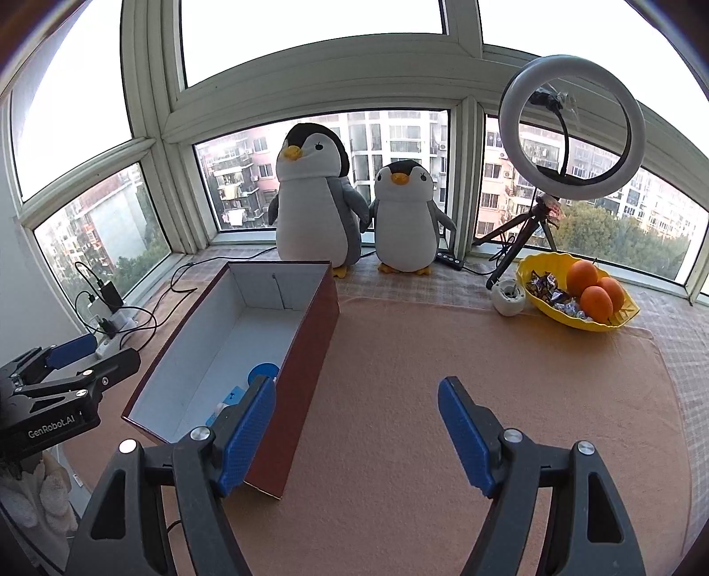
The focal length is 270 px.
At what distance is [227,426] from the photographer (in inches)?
3.08

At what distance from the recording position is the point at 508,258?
449 mm

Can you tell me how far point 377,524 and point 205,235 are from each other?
807 millimetres

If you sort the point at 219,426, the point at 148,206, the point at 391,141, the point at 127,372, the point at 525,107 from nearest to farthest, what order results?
the point at 219,426 → the point at 127,372 → the point at 525,107 → the point at 391,141 → the point at 148,206

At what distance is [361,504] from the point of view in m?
0.239

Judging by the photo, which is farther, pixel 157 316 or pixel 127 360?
pixel 157 316

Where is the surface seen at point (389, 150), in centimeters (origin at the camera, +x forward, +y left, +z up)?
(49.5, -7.0, 32.4)

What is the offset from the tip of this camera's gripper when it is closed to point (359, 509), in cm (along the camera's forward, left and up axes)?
(10.5, -0.3, -17.9)

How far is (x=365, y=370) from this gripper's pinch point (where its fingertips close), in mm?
252

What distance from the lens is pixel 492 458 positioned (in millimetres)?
65

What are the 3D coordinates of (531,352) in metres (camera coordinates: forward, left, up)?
(0.361, -0.274, -0.069)

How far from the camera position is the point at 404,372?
14.41 inches

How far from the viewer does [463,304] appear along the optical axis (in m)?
0.456

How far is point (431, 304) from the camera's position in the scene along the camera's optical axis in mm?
465

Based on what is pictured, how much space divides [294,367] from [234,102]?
0.538 meters

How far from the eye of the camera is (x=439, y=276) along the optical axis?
522 millimetres

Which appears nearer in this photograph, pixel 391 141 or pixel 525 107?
pixel 525 107

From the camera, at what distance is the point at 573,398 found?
11.29 inches

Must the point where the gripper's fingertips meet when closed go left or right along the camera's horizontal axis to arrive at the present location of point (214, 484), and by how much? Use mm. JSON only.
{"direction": "left", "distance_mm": 41}

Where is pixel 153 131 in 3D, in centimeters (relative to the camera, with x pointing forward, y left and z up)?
(44.8, 52.2, 45.4)

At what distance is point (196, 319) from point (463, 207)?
1.664 feet

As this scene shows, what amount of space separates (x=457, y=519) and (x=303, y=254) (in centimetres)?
50.3

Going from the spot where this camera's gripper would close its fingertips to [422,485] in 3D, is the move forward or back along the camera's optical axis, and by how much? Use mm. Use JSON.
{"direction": "forward", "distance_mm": 119}

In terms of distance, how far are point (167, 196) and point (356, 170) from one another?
51.9 cm

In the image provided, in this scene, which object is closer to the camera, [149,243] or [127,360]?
[127,360]

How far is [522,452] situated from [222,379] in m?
0.409

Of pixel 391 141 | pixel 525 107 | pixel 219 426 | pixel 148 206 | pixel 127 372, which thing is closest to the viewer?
pixel 219 426
